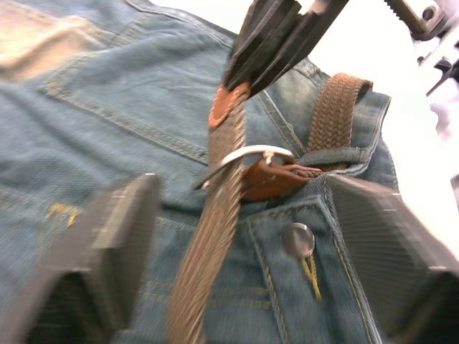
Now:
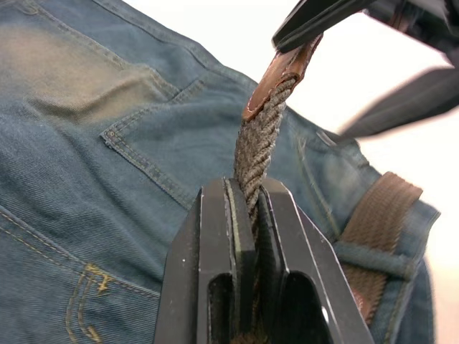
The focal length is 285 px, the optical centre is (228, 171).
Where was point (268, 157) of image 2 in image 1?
moved
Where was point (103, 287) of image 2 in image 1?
[72, 221]
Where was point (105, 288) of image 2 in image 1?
[75, 222]
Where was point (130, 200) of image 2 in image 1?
[86, 140]
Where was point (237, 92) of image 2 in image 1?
[177, 26]
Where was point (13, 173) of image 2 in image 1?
out of view
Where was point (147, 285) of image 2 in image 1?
hidden
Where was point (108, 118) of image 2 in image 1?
[45, 70]
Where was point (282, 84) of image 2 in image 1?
moved
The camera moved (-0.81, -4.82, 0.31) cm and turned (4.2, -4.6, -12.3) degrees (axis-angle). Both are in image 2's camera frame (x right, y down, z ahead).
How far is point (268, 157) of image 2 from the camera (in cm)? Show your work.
Match in image 1: it moved, so can't triangulate
Depth by eye ≈ 8.5 cm
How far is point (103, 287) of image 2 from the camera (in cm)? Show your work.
Match in image 1: (72, 221)
Lens distortion: small
Corrected for the turn = (72, 221) rotated by (-4.2, 4.6, 12.3) degrees = (90, 209)
Disparity in y = 209 − 287 = -78 px
Pixels from centre = 209 − 171 = 38 px
Depth = (focal length × move down − pixels from centre × move ahead) ÷ disparity = (285 × (-4.82) − 38 × 0.31) ÷ (-78) = (-1373.7 − 11.78) ÷ (-78) = -1385.48 ÷ (-78) = 17.8 cm
